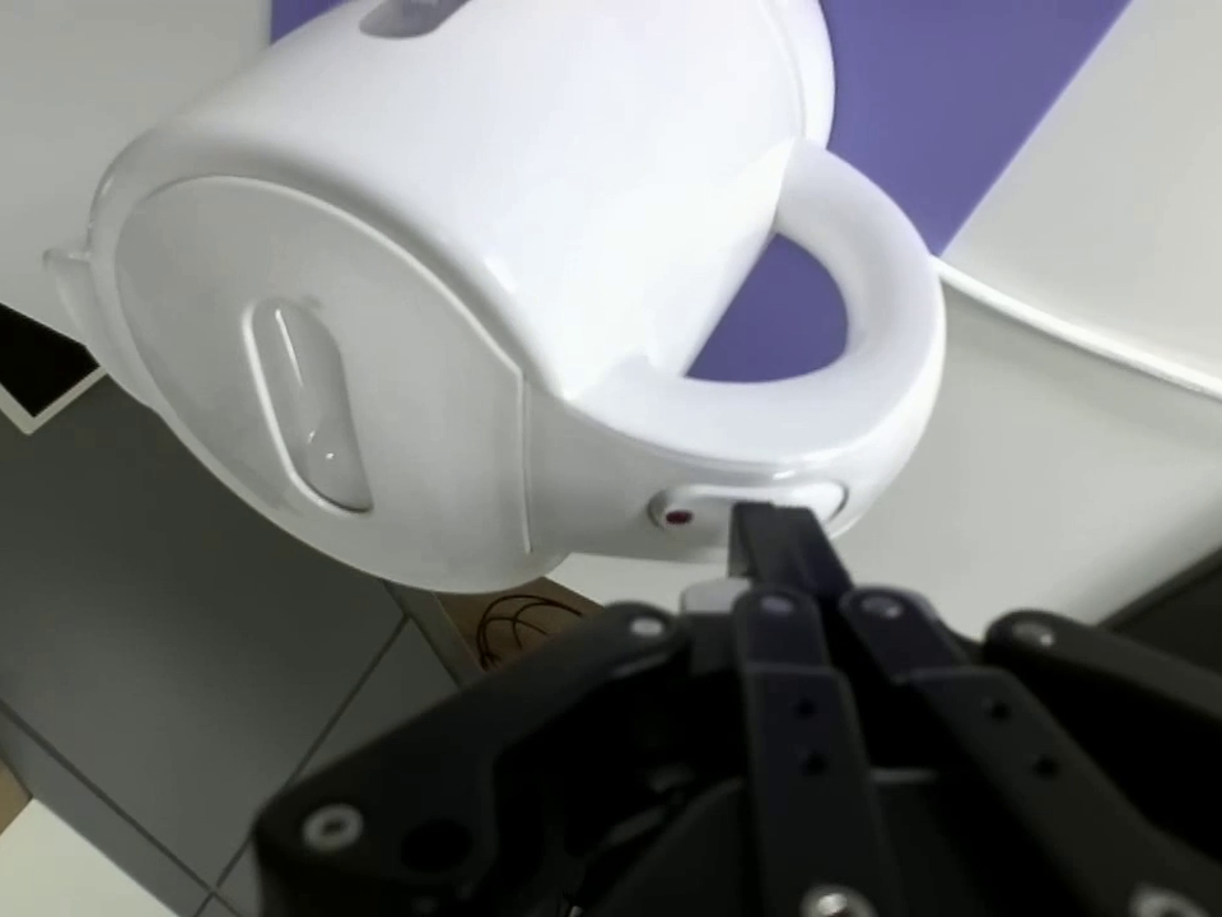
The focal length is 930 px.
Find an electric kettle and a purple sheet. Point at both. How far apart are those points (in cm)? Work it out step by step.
Electric kettle: at (409, 265), depth ~ 16.3 cm
Purple sheet: at (957, 68), depth ~ 27.4 cm
Gap across the image ~ 16.0 cm
Depth gap = 27.4 - 16.3 = 11.1 cm
Distance = sqrt(gap across the image**2 + depth gap**2) = sqrt(16.0**2 + 11.1**2) = 19.5 cm
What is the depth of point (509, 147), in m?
0.174
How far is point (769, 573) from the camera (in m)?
0.140
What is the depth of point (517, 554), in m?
0.208
